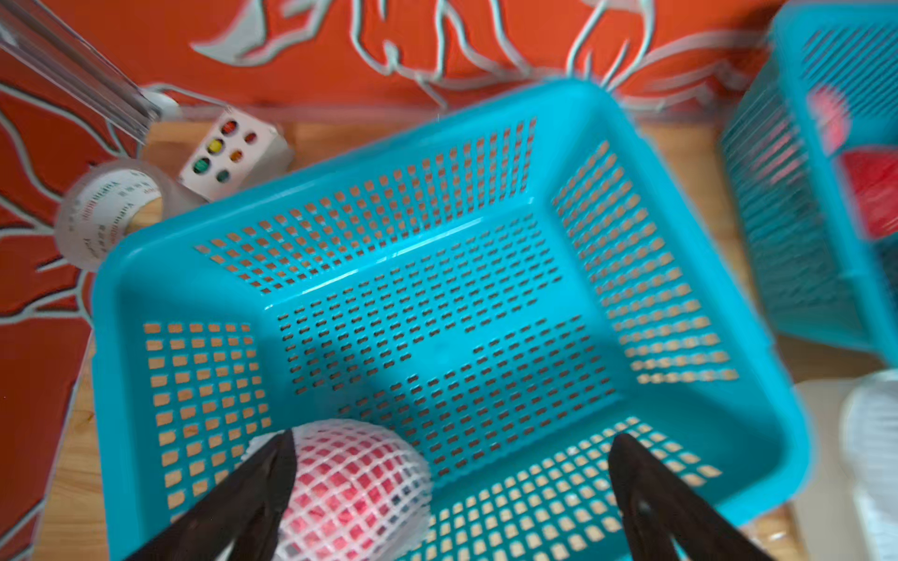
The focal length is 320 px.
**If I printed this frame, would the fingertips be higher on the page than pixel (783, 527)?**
yes

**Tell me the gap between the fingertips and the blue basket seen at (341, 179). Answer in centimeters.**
17.0

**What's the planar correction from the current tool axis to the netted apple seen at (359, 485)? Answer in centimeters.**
left 5.6, down 10.0

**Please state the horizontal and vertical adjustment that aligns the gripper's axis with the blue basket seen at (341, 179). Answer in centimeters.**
left 7.4, up 4.5

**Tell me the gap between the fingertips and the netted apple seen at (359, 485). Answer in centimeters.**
12.5

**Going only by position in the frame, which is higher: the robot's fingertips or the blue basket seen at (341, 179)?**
the blue basket seen at (341, 179)

